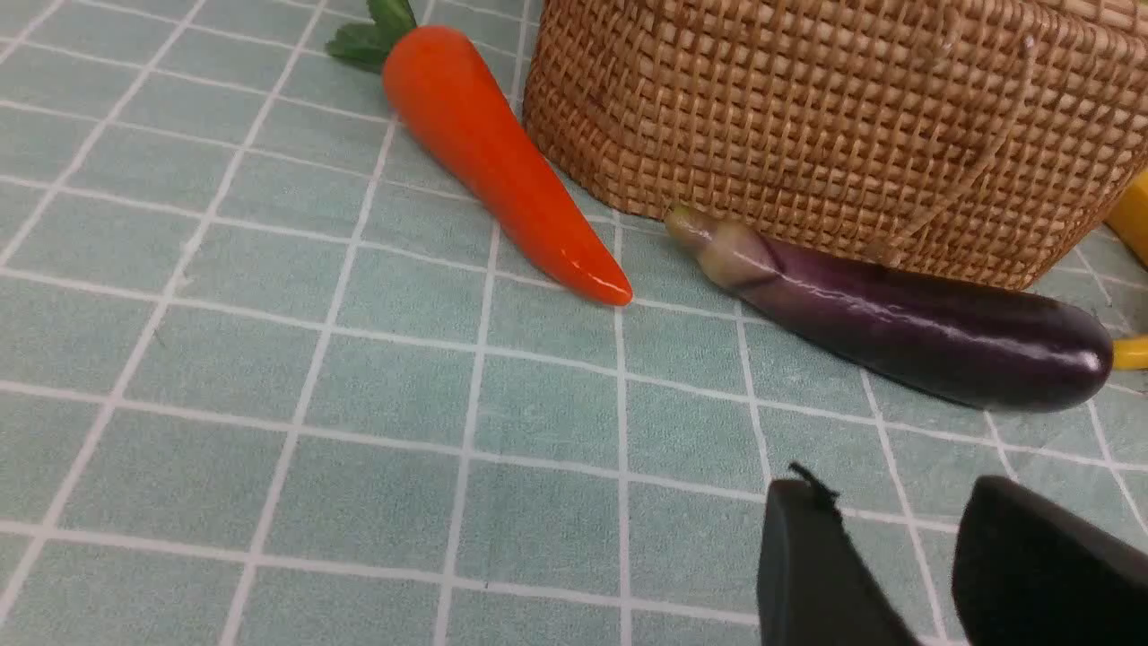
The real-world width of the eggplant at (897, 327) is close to 4.0 cm.
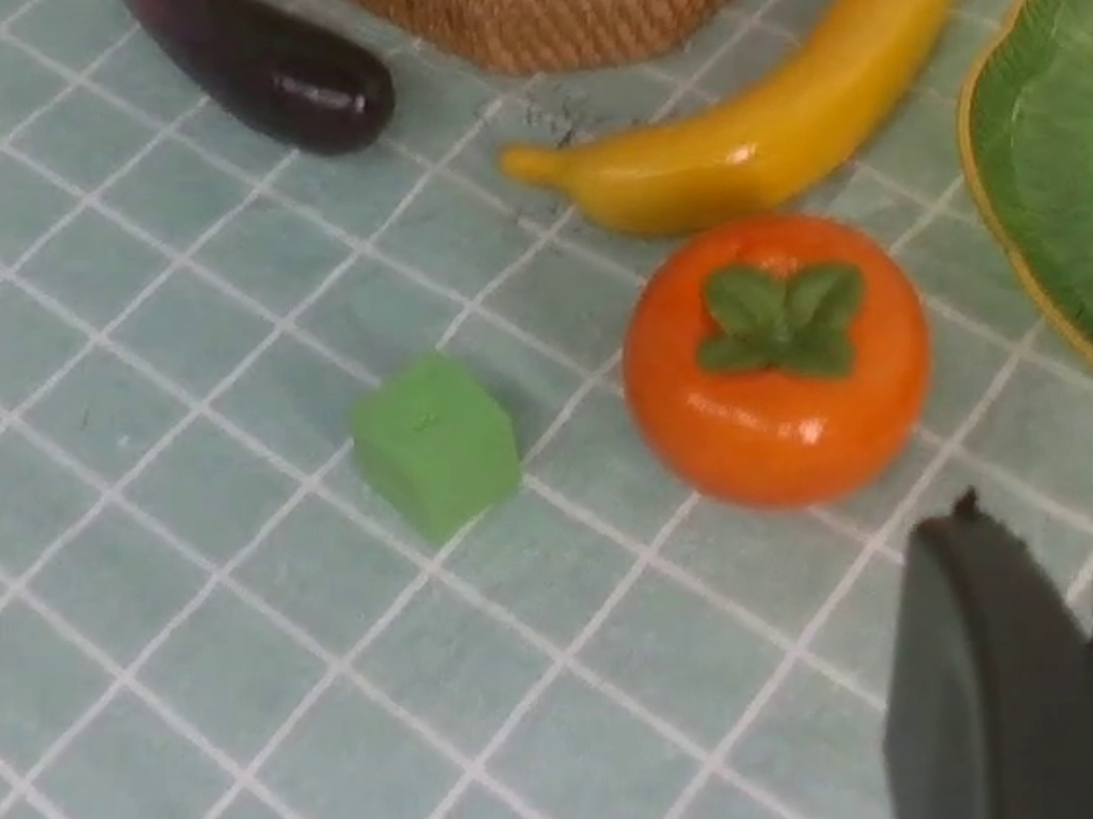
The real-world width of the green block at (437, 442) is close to 4.6 cm.
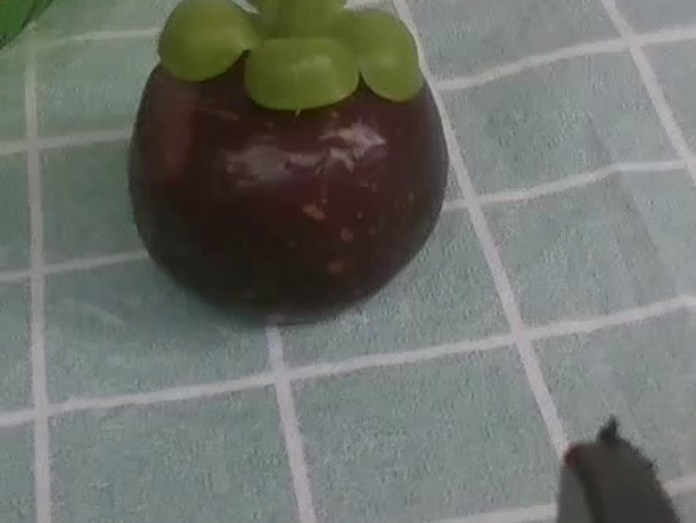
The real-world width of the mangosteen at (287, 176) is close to 6.0 cm.
